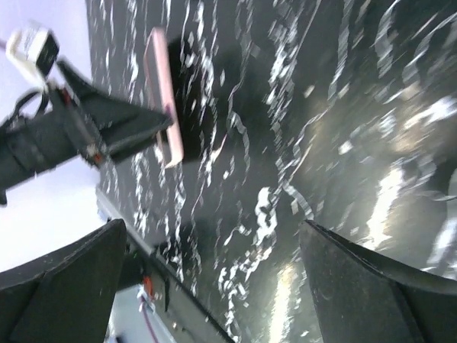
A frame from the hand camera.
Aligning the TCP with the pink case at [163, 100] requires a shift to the left.
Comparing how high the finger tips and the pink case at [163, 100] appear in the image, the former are lower.
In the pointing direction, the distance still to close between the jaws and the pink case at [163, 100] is 0.217 m.
